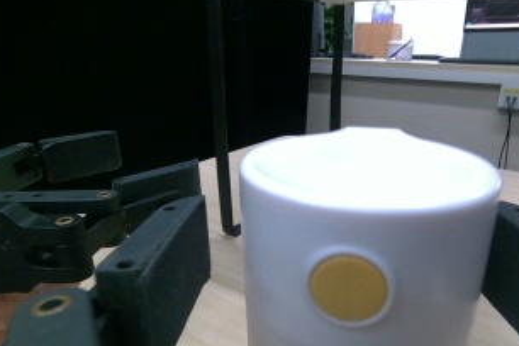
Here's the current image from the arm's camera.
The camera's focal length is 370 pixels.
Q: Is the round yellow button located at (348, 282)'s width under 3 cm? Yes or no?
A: yes
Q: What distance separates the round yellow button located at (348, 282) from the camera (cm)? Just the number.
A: 7
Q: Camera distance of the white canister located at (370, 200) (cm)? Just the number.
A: 6
